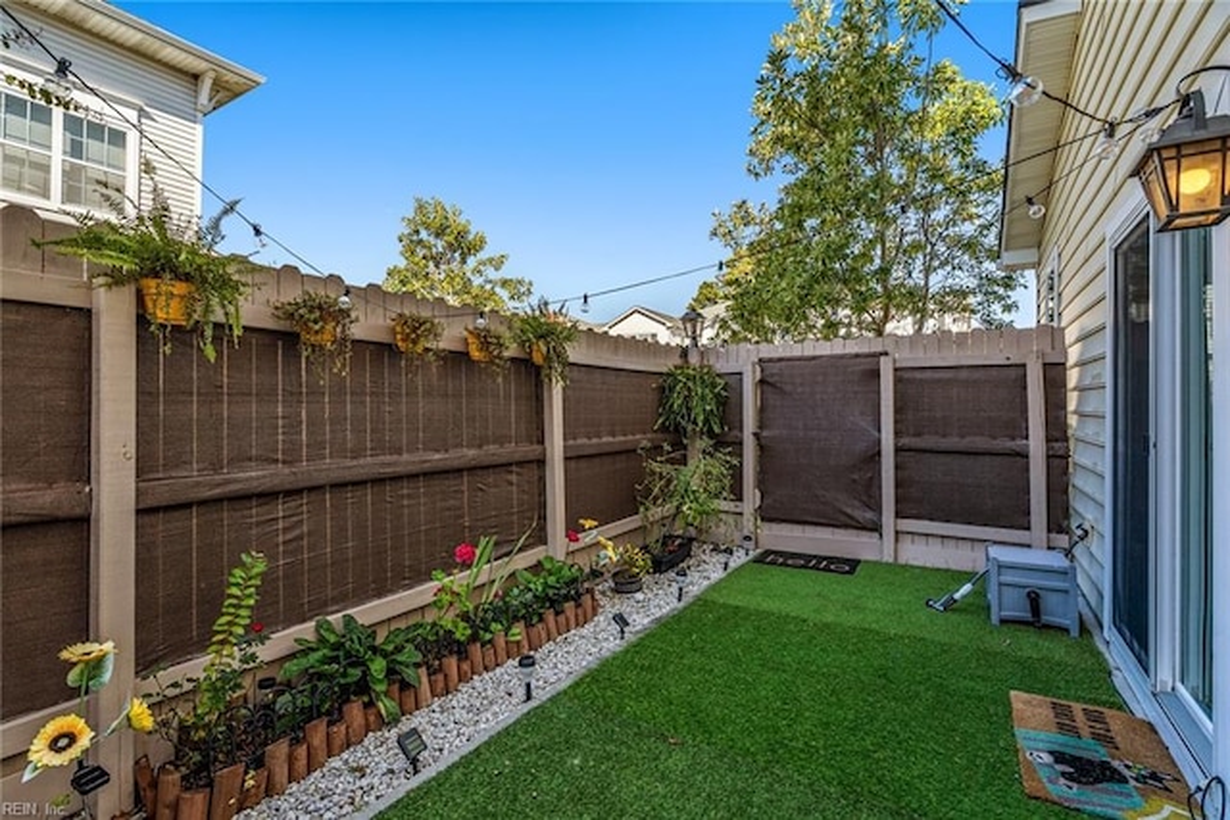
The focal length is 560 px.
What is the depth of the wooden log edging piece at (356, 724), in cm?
232.2
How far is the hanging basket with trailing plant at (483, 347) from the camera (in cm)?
332.2
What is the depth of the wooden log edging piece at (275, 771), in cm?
201.8
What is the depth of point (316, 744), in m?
2.156
